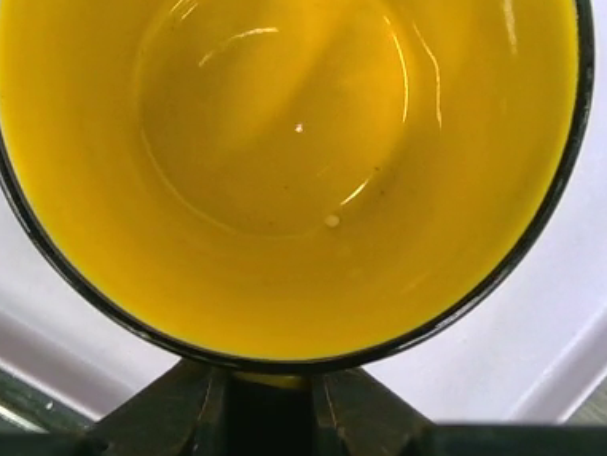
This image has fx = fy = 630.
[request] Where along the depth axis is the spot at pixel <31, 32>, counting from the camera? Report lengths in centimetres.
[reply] about 10.0 cm
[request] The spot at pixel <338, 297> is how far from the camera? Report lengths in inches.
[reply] about 4.7 in
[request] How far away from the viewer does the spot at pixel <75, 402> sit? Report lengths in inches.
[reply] about 7.6 in
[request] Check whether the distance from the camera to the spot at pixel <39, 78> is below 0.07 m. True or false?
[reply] false
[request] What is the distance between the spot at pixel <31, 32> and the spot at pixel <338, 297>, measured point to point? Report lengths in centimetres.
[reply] about 7.0 cm
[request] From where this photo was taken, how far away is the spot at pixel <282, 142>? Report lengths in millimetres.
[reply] about 160 mm
